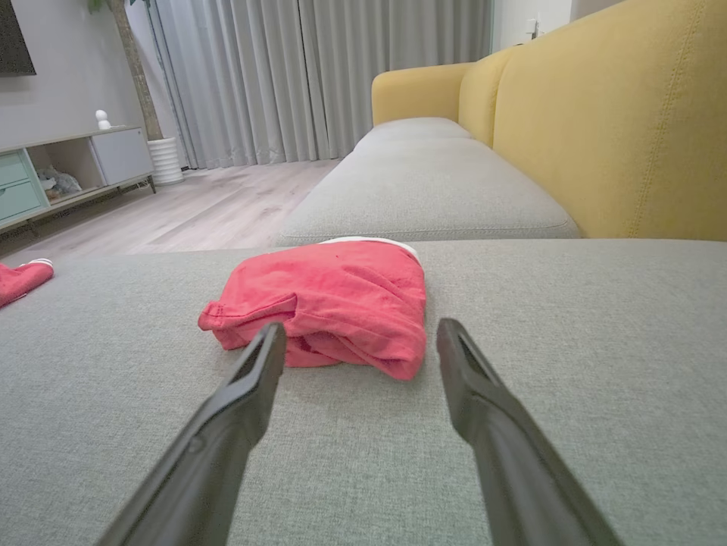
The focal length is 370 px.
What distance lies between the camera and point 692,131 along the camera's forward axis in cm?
50.0

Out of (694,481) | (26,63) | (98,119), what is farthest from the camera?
(98,119)

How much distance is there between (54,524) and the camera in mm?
178

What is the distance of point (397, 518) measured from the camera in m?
0.168

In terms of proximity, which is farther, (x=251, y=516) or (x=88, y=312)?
(x=88, y=312)

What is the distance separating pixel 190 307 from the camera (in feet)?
1.148

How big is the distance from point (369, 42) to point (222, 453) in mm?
3935

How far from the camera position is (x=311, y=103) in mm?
3670

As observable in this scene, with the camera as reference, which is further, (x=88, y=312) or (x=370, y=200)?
(x=370, y=200)

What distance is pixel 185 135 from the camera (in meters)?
3.890

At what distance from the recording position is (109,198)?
3.007 metres

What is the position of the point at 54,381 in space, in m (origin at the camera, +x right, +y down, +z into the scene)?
(-0.239, 0.083, 0.272)

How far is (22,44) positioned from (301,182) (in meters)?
1.852

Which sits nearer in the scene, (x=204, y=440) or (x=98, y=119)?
(x=204, y=440)

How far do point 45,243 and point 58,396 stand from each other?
2401 mm

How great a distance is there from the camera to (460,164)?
0.990 metres

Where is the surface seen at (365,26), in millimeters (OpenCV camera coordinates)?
(14, -2128, 3379)

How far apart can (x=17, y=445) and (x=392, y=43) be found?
3.852m

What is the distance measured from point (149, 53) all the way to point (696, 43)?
166.29 inches

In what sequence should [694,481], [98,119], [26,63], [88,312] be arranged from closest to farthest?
[694,481]
[88,312]
[26,63]
[98,119]

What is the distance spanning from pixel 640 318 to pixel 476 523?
0.705 ft

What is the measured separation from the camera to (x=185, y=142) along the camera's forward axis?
12.862 feet

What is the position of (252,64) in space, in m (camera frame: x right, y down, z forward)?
(-1.031, -1.931, 3.581)
